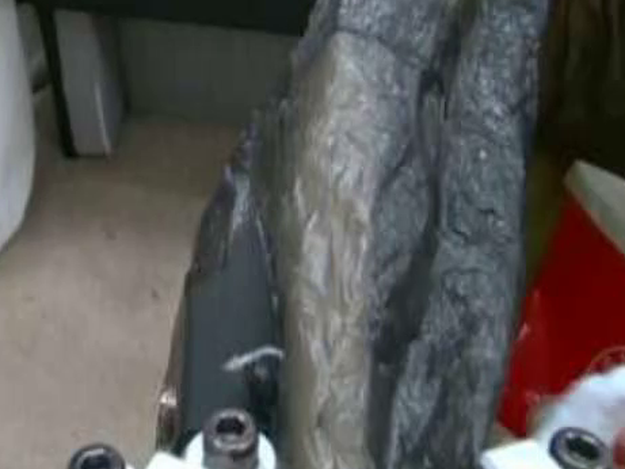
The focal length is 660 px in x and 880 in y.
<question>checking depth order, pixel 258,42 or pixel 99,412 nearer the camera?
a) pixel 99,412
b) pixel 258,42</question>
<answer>a) pixel 99,412</answer>
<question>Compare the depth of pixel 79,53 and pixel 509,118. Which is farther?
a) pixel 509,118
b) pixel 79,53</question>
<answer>b) pixel 79,53</answer>
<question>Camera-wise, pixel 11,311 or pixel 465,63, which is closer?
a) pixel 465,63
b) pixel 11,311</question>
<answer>a) pixel 465,63</answer>
